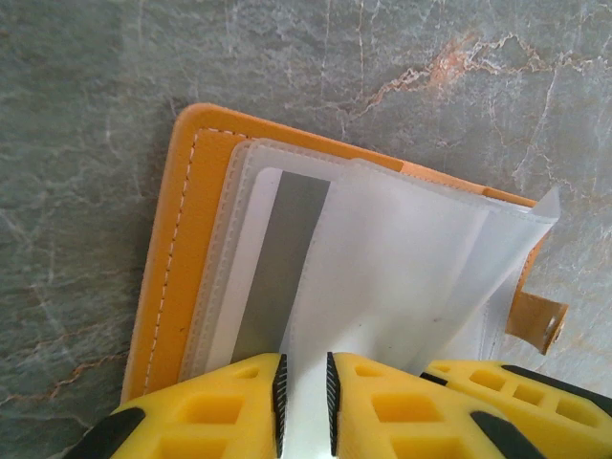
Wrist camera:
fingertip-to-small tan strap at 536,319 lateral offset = 9 cm right
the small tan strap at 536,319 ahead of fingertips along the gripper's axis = 5 cm
